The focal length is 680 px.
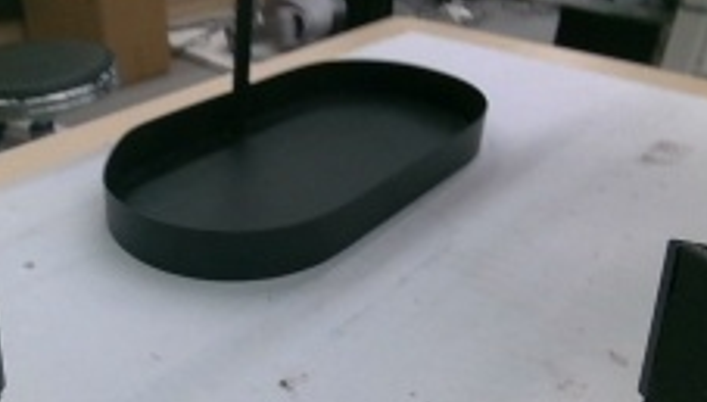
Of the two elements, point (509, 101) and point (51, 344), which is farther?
point (509, 101)

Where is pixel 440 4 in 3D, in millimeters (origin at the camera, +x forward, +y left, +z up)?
(3641, -433, 1012)

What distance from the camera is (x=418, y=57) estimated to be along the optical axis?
0.665 metres

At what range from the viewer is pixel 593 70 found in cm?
71.4

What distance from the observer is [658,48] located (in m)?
2.069

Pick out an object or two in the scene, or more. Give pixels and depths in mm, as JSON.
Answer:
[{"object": "tray", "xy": [216, 235], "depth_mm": 320}]

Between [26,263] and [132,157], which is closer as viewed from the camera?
[26,263]

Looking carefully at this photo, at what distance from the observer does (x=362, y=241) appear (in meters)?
0.377

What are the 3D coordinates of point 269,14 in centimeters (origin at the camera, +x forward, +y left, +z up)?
(267.5, 33.8, 73.5)

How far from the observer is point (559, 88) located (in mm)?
609

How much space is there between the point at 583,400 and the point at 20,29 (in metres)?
2.684

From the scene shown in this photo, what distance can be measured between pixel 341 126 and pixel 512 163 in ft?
0.406

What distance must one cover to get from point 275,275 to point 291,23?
2400 millimetres

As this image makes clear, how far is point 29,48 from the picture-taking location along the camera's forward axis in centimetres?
122.4

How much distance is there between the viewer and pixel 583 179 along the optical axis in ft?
1.517

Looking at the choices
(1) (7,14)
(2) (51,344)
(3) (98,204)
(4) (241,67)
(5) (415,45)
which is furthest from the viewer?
(1) (7,14)

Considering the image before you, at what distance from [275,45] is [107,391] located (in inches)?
99.88

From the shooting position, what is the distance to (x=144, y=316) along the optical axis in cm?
30.5
